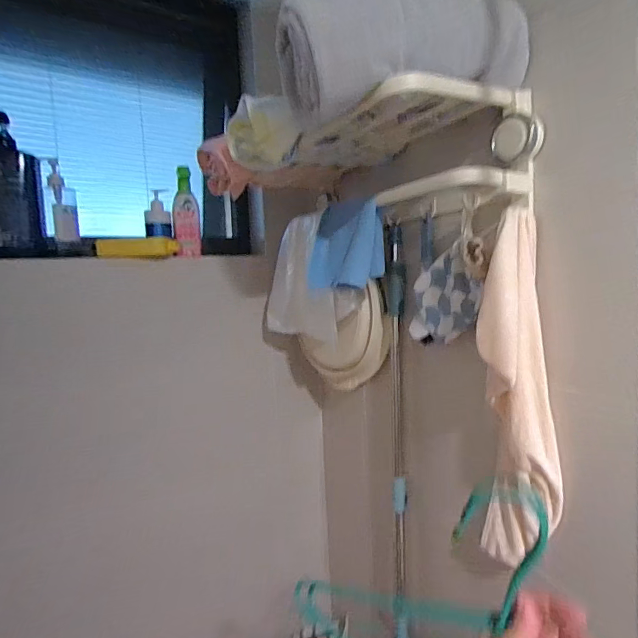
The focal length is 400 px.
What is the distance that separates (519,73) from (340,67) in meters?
0.284

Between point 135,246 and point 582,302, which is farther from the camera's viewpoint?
point 135,246

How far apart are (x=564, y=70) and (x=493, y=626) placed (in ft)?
2.087

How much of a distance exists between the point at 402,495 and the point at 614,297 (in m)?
0.579

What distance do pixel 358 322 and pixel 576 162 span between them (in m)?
0.495

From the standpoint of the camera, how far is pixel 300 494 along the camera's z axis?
1.312 m

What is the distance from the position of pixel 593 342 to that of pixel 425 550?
56.6 cm

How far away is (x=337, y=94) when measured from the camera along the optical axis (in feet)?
1.508

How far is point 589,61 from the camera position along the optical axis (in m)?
0.477

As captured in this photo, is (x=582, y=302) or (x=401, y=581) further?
(x=401, y=581)

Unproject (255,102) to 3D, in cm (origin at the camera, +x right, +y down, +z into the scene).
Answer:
(-10.4, -36.1, 65.1)

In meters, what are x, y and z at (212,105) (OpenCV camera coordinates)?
(-0.319, -0.654, 1.204)

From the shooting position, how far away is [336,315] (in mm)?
825

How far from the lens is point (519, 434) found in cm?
56.2

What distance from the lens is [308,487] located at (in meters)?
1.297

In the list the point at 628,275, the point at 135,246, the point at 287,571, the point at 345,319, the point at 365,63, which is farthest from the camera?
the point at 287,571

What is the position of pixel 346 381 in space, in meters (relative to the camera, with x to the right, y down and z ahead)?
(0.069, 0.148, 0.965)

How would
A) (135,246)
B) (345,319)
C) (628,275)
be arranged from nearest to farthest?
(628,275) < (345,319) < (135,246)

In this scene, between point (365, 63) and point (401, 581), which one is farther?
point (401, 581)

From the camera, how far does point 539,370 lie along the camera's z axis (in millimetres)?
552

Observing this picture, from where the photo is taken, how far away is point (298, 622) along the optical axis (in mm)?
1251

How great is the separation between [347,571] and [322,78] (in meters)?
1.273

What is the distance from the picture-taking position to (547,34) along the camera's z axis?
0.498 meters
